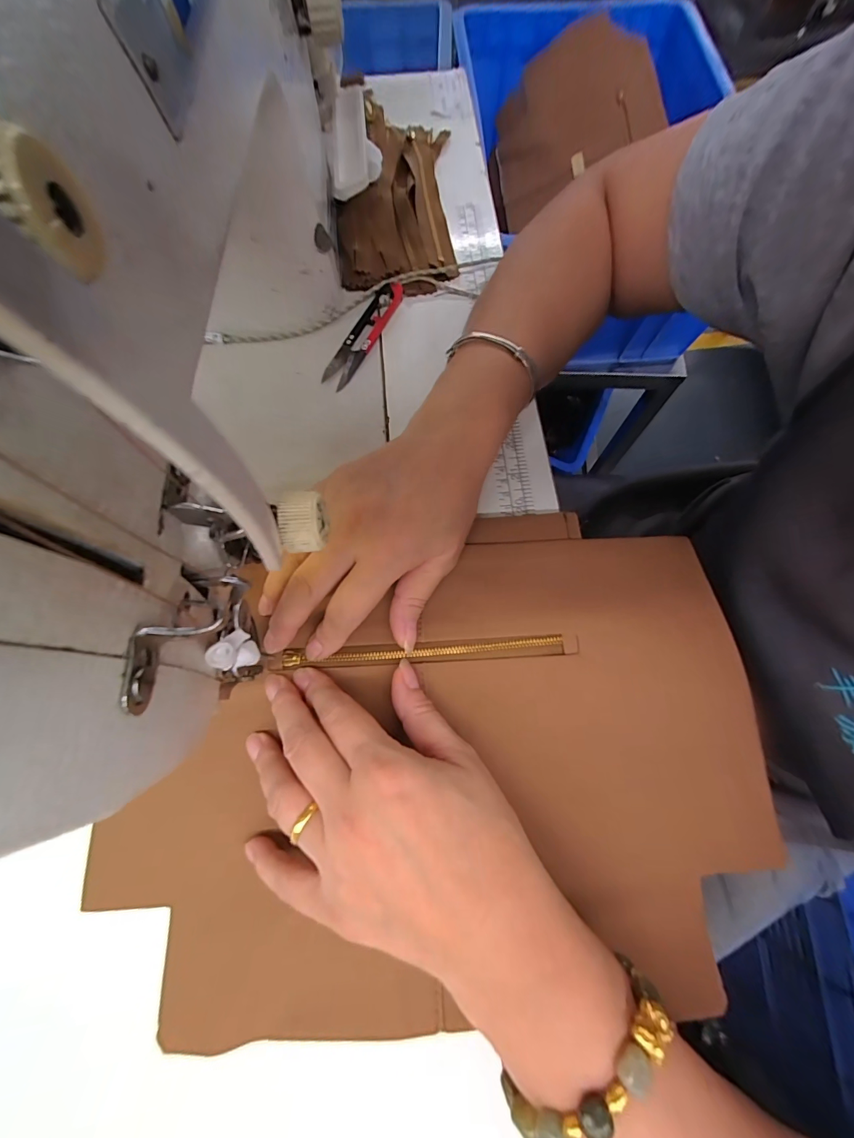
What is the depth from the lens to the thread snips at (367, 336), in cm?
31.1
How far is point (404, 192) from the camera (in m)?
0.338
